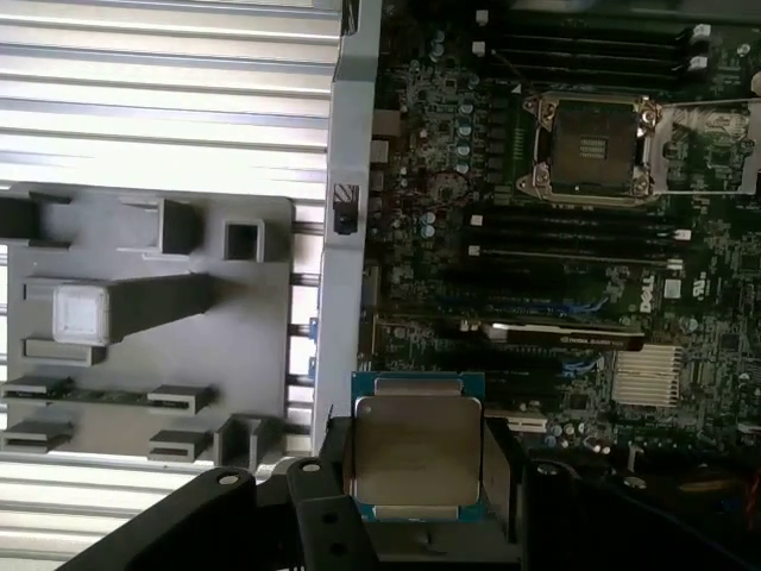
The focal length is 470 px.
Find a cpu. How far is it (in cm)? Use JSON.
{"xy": [416, 446], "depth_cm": 15.8}
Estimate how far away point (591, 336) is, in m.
0.269
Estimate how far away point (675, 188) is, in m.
0.332
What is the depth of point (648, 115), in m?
0.325
